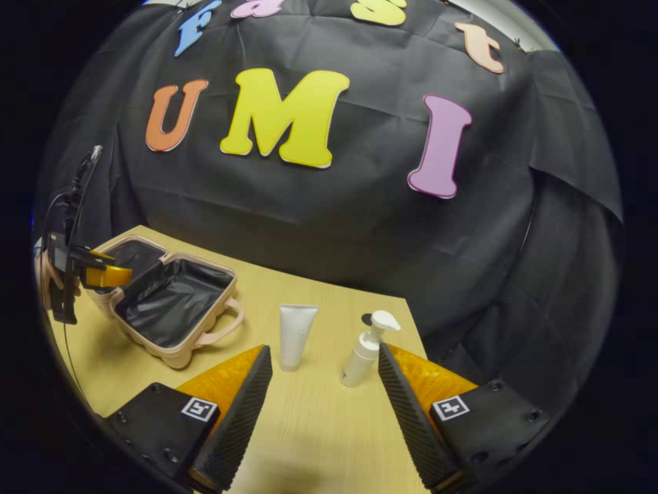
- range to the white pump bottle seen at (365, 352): 39.8 cm
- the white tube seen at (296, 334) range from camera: 39.9 cm
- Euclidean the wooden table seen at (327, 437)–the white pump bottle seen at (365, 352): 18.7 cm
